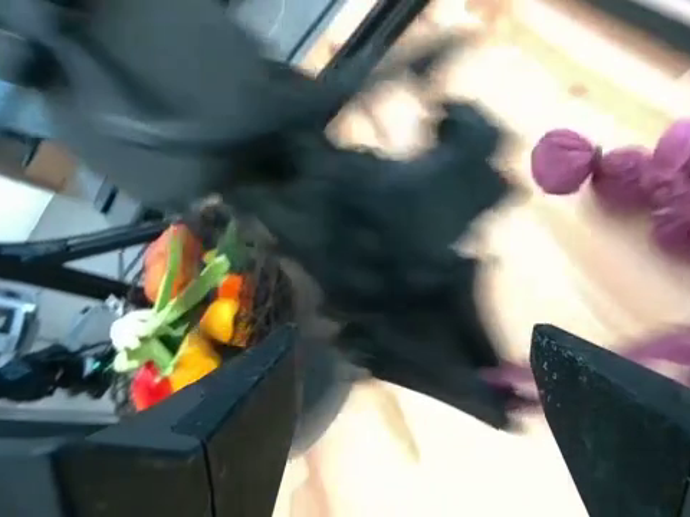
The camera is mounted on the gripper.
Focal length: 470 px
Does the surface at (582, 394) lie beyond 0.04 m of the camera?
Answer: yes
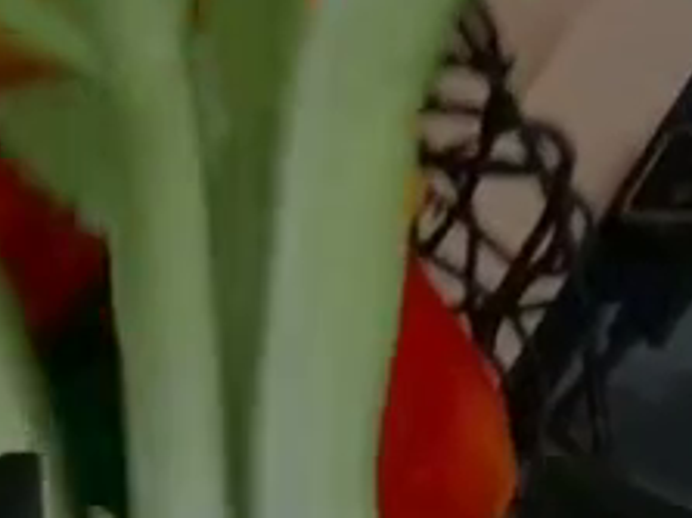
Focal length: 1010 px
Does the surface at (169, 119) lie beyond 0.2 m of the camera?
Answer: no
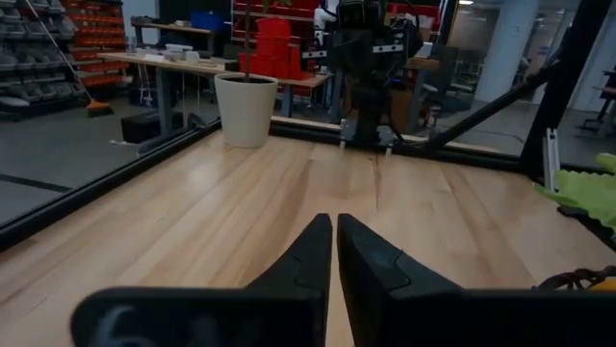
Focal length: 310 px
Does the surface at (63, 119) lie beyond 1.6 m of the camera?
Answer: yes
